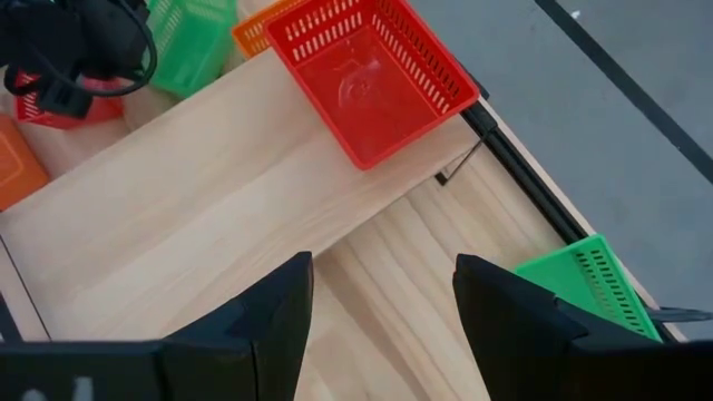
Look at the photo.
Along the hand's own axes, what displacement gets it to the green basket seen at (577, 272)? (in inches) 10.6 inches to the right, 7.2 inches down, 11.4 inches forward
